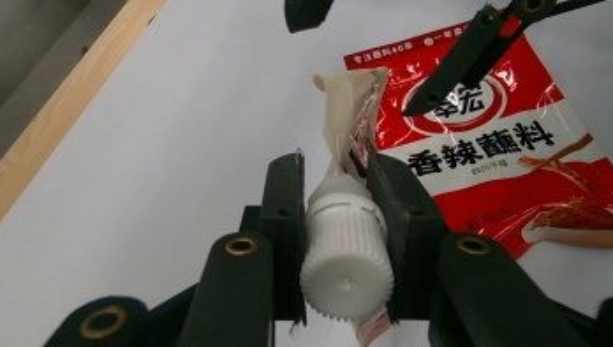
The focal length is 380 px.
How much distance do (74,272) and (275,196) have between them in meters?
0.317

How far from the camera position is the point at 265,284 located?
0.063m

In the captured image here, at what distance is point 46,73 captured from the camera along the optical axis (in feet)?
4.581

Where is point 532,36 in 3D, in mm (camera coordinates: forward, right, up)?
(346, 205, 125)

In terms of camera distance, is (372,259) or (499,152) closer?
(372,259)

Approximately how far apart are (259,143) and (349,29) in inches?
6.13

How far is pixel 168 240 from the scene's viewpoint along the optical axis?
32.2cm

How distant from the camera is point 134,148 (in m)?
0.373

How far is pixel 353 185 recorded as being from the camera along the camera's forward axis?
0.093m

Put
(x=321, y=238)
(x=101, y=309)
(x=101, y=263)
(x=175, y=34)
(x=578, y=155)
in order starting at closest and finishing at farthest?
(x=101, y=309) < (x=321, y=238) < (x=578, y=155) < (x=101, y=263) < (x=175, y=34)

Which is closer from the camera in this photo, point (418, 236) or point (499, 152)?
point (418, 236)

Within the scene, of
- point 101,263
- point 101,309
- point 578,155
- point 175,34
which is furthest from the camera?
point 175,34

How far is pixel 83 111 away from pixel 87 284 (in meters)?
0.194

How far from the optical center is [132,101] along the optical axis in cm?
40.2

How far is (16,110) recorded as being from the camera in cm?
133.6

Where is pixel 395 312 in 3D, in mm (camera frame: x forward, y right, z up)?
(82, 19, -29)

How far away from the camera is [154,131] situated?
37.9cm

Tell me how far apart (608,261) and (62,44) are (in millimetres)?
1759

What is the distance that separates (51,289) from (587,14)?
531 mm

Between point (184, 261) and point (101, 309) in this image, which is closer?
point (101, 309)

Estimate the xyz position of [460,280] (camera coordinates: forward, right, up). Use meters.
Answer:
(0.063, 0.025, -0.017)

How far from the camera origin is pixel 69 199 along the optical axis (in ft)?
1.180
